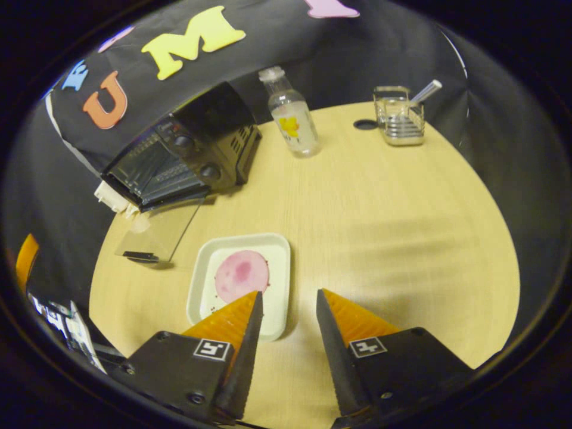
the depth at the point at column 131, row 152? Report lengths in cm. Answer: 24.7 cm
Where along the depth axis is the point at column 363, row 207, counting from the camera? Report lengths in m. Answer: 0.225 m
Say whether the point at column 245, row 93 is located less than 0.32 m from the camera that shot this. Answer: No
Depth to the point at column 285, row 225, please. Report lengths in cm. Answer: 25.0 cm
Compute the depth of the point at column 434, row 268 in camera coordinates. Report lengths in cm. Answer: 14.5 cm
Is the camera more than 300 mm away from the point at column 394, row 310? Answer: No
